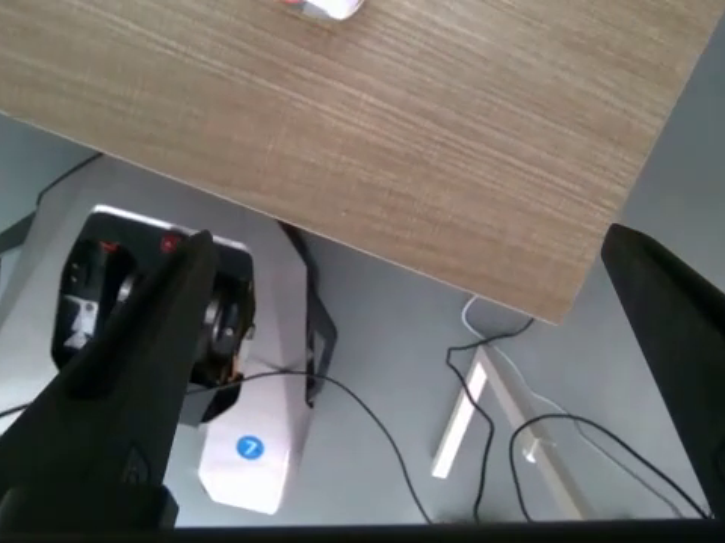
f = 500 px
Query: Distance from camera to the spot at pixel [95, 495]: does it exceed 3 cm?
Result: Yes
Query: Compute the depth of the spot at pixel [638, 496] in camera coordinates. Report lengths in centimetres.
Result: Estimated at 112.8 cm.
Query: Which is nearer to the camera, would you say: the spot at pixel [221, 175] or the spot at pixel [447, 332]?
Result: The spot at pixel [221, 175] is closer to the camera.
Query: How far from the camera would you say the spot at pixel [381, 70] is? Report lengths in centimetres.
Result: Close to 23.7 cm.
Query: Which is the closer of the two, the spot at pixel [544, 275] or the spot at pixel [438, 439]?
Result: Closer: the spot at pixel [544, 275]
Query: How far apart are the spot at pixel [638, 496] and the spot at pixel [447, 332] in real space, point to point? Report lengths in centimetres.
Result: Around 62.5 cm.
